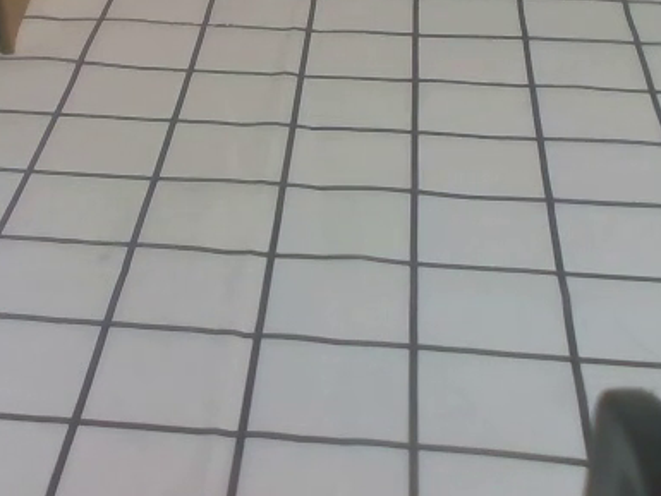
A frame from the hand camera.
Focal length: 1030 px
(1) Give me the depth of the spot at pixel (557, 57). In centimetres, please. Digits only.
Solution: 45.5
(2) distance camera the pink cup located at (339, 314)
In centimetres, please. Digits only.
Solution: not in view
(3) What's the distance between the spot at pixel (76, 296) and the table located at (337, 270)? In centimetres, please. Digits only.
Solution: 8.7
